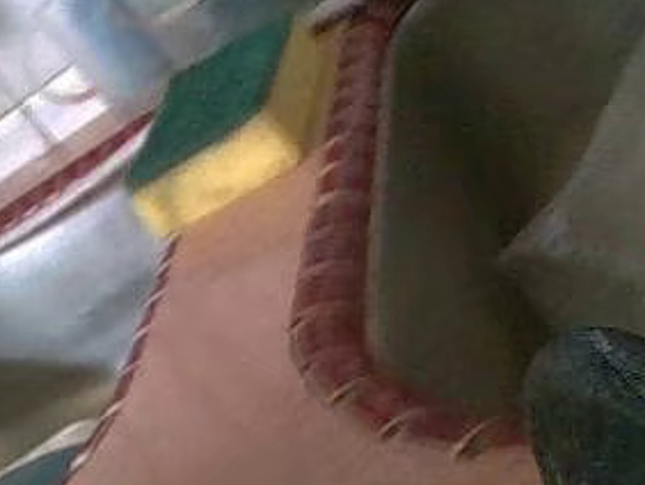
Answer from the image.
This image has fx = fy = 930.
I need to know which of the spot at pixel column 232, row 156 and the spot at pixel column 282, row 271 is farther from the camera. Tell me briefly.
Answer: The spot at pixel column 232, row 156 is the more distant one.
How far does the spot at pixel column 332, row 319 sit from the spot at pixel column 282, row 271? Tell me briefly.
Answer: That's roughly 3.2 cm.
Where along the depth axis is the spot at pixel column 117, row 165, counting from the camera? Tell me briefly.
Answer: 48.4 cm from the camera.
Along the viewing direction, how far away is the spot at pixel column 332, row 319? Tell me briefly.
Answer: Estimated at 23.9 cm.
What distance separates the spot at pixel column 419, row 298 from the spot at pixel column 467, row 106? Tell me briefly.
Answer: Around 16.4 cm.
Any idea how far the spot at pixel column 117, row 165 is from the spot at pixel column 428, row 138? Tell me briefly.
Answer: The distance is about 18.7 cm.
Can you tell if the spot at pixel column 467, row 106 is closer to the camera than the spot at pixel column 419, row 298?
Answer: Nope
